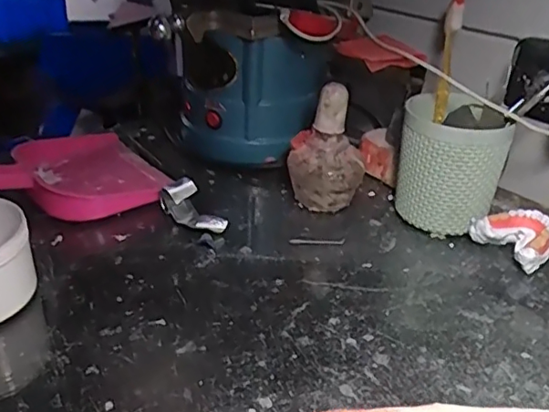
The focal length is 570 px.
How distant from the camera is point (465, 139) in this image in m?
0.473

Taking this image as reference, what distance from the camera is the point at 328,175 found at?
53.2 cm

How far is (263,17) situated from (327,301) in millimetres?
280

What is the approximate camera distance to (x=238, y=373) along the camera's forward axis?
1.221 feet

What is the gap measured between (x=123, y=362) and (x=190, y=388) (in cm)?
5.3

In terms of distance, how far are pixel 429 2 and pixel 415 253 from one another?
33.3 centimetres

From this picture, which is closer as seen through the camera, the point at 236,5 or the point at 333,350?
the point at 333,350

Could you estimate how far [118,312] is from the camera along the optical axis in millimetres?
417

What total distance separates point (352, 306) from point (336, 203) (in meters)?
0.139

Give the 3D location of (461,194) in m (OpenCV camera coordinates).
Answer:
(0.165, -0.010, 0.499)

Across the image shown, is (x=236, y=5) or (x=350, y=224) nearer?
(x=350, y=224)

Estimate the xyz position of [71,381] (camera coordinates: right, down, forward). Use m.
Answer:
(-0.130, 0.113, 0.364)

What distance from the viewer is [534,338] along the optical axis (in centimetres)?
41.4

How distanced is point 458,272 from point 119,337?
28.0cm

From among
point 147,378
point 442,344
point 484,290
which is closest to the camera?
point 147,378

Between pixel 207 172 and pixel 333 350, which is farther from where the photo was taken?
pixel 207 172

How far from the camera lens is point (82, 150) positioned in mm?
642

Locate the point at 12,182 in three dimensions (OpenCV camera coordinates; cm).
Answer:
(-24.4, -2.2, 52.7)

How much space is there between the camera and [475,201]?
502mm

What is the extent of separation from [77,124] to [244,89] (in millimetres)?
453

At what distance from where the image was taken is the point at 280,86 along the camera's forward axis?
1.927ft

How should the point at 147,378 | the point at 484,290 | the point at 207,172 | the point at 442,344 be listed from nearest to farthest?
the point at 147,378 < the point at 442,344 < the point at 484,290 < the point at 207,172

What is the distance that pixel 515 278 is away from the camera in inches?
18.82
